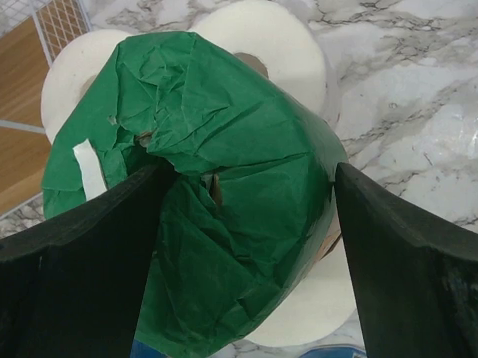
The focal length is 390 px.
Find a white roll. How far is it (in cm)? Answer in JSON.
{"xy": [81, 60], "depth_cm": 29.2}
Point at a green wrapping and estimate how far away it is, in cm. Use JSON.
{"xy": [247, 210], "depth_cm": 12.3}
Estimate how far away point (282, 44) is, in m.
0.248
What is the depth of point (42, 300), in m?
0.066
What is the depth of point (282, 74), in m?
0.246
